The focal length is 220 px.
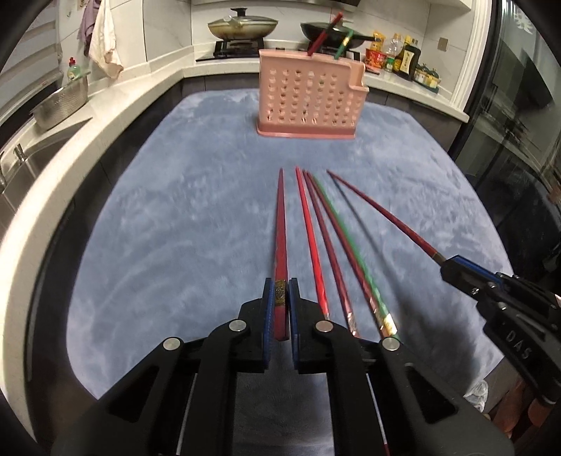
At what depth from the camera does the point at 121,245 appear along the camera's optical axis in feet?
0.674

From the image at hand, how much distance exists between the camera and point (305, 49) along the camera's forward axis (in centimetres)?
91.6

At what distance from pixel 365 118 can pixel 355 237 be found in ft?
1.188

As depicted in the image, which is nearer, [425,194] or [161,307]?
[161,307]

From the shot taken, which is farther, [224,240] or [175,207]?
[175,207]

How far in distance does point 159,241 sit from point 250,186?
0.132 metres

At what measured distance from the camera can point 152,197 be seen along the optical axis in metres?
0.251

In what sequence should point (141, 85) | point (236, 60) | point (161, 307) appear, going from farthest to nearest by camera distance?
point (236, 60)
point (141, 85)
point (161, 307)

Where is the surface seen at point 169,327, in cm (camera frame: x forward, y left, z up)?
(16.3, 10.2, -9.1)

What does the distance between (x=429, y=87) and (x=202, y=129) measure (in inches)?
48.54

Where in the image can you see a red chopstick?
(281, 239)

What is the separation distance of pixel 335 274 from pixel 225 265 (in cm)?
10.8

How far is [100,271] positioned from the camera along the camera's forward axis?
18.2cm

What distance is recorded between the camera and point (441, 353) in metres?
0.153

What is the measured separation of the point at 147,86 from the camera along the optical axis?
1.351 ft

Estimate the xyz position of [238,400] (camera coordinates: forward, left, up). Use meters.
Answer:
(0.133, 0.035, -0.142)

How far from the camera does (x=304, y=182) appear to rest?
0.925ft

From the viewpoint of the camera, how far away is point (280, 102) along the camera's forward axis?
300 millimetres
